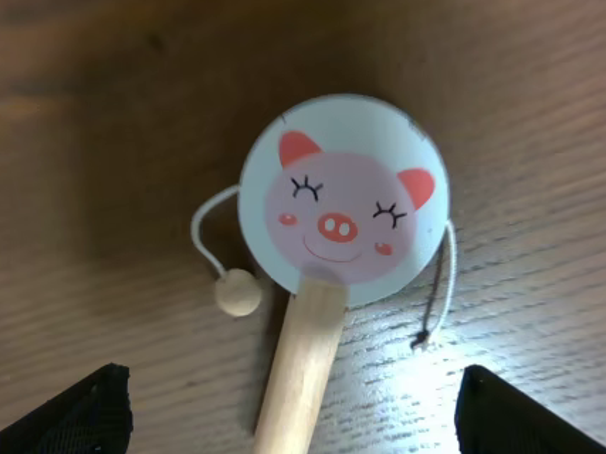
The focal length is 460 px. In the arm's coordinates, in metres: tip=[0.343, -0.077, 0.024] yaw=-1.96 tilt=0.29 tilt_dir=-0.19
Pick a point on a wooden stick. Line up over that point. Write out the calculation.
Wooden stick: pixel (315, 312)
Spot straight below the gripper: (288, 345)
Gap right in the picture ~ 0.007 m
Gap up in the picture ~ 0.009 m
Picture right, in the arm's axes = (cos(yaw), sin(yaw)) = (cos(-1.96), sin(-1.96)) = (-0.379, -0.925)
Picture up, in the arm's axes = (-sin(yaw), cos(yaw)) = (0.925, -0.379)
Move = gap right * picture right + gap up * picture up = 0.007 * (-0.379, -0.925) + 0.009 * (0.925, -0.379) = (0.006, -0.010) m
Goal = tip + move = (0.343, -0.077) + (0.006, -0.010) = (0.349, -0.087) m
Length of the move = sqrt(0.006**2 + (-0.010)**2) = 0.012 m
Lined up already (within 0.02 m)? 0.012 < 0.02, so yes
